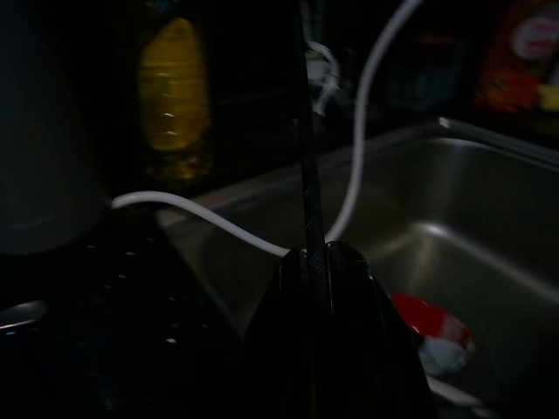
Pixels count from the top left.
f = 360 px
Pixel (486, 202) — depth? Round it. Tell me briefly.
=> The picture puts pixel (486, 202) at a depth of 0.57 m.
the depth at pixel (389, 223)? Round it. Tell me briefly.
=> Pixel (389, 223) sits 0.60 m from the camera.
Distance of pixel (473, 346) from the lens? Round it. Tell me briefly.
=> The distance from the camera to pixel (473, 346) is 0.47 m.
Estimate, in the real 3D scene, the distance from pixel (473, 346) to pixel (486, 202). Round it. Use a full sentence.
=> The direct distance between pixel (473, 346) and pixel (486, 202) works out to 0.23 m.
